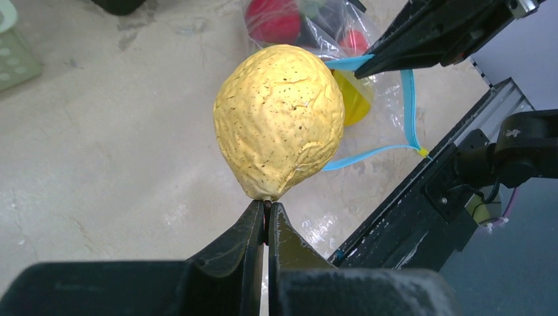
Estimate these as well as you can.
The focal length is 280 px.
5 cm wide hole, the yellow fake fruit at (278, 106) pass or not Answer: no
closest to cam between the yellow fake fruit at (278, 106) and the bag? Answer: the yellow fake fruit
